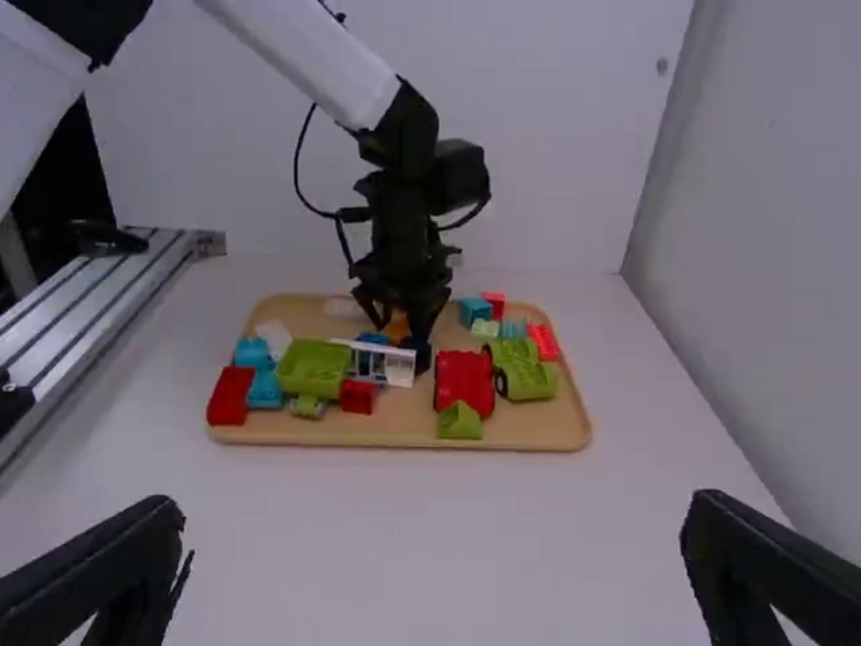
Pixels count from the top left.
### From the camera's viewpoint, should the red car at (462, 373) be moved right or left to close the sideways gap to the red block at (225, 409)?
Left

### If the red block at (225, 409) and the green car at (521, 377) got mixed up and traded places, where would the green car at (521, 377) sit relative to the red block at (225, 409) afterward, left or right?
Left

